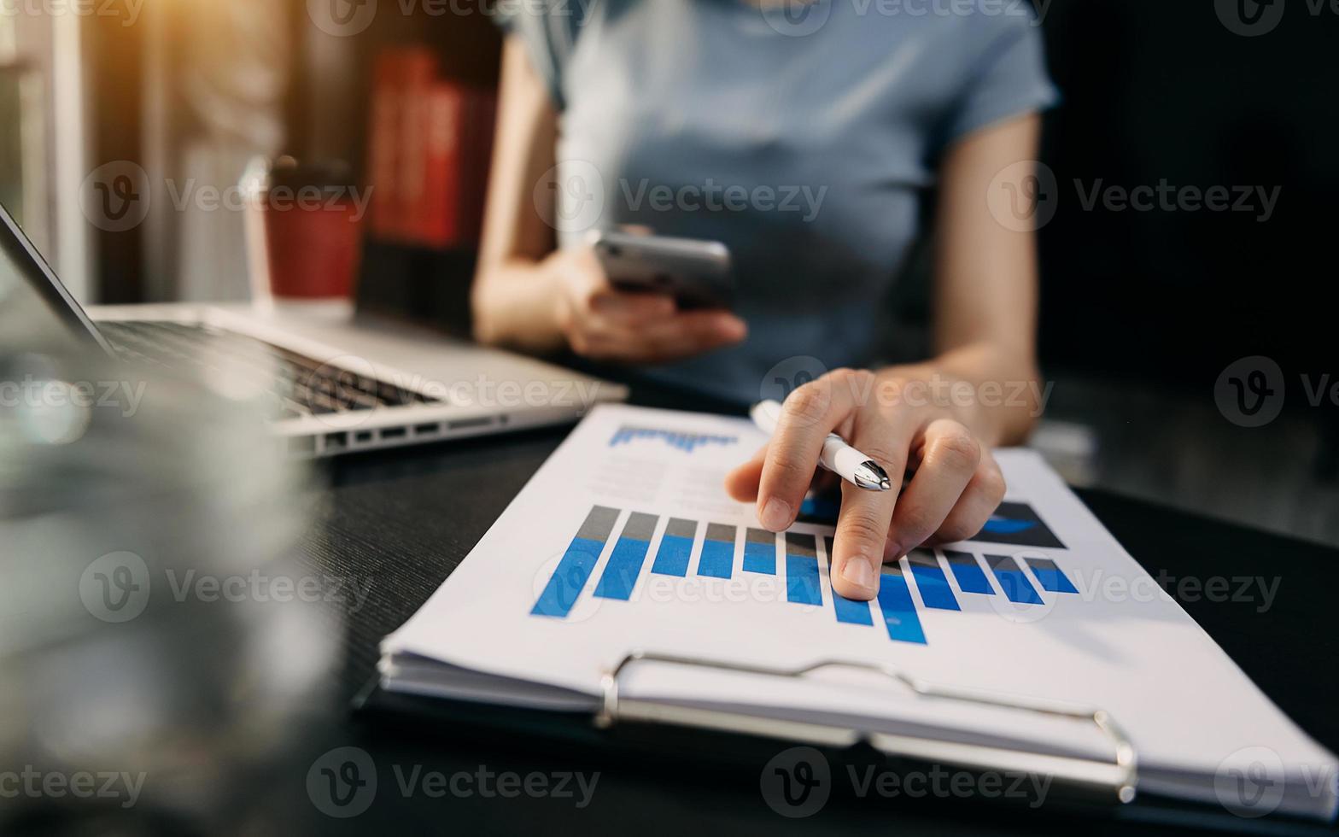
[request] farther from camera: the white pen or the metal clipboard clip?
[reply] white pen
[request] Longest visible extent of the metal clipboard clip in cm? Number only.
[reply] 13.1
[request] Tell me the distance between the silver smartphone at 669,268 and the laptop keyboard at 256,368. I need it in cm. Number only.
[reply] 20.4
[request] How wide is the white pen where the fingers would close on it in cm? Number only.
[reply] 1.1
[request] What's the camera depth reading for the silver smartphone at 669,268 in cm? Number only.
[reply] 53.5
